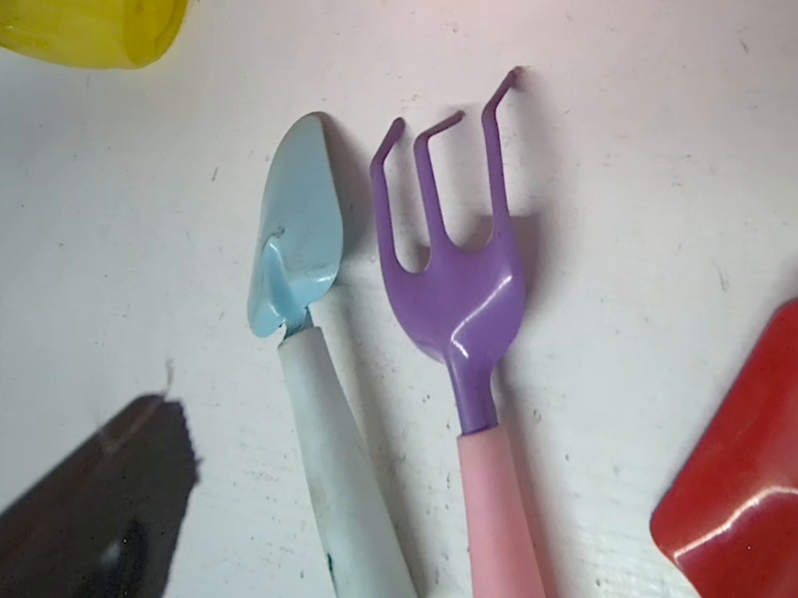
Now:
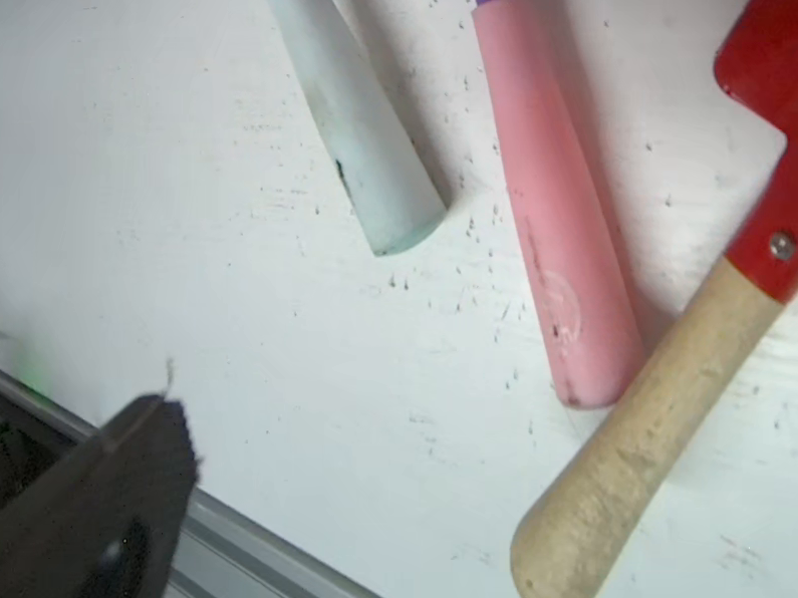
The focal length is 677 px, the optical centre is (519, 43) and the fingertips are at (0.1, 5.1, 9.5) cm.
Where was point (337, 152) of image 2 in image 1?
[330, 545]
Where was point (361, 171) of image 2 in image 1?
[349, 569]
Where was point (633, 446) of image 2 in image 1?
out of view
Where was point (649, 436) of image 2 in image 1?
out of view
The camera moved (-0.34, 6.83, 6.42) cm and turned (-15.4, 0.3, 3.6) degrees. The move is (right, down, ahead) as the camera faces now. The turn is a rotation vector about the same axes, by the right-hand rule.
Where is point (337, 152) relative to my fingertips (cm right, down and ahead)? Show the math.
Same point in image 1: (330, 545)
Lens distortion: small, but non-square pixels can throw off triangulation
Depth ≈ 20.9 cm
Right of the camera ≈ -5.6 cm
Down from the camera ≈ 3.1 cm
Offset = (right, down, depth) − fingertips = (-5.6, 3.1, 20.9) − (0.1, 5.1, 9.5) = (-5.7, -2.0, 11.4) cm
Between the fingers? no
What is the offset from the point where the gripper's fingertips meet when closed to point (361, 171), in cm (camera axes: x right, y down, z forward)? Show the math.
Same point in image 1: (349, 569)
Lens distortion: small, but non-square pixels can throw off triangulation
Depth ≈ 20.6 cm
Right of the camera ≈ -4.8 cm
Down from the camera ≈ 3.6 cm
Offset = (right, down, depth) − fingertips = (-4.8, 3.6, 20.6) − (0.1, 5.1, 9.5) = (-4.9, -1.5, 11.1) cm
Between the fingers? no
